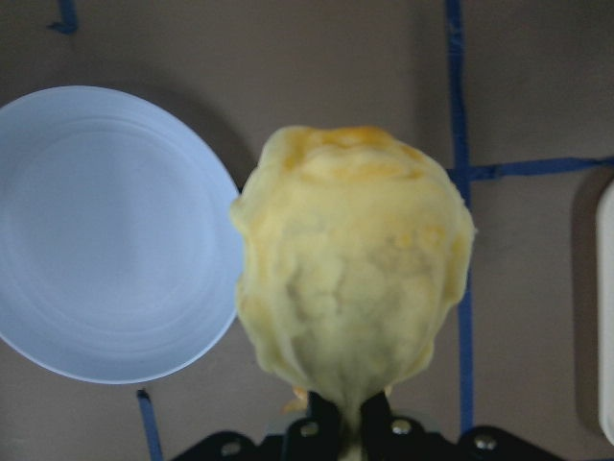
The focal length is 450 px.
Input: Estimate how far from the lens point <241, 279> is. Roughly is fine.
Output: about 135 mm
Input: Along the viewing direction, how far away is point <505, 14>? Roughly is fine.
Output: about 278 mm
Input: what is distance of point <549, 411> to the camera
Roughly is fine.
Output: about 340 mm
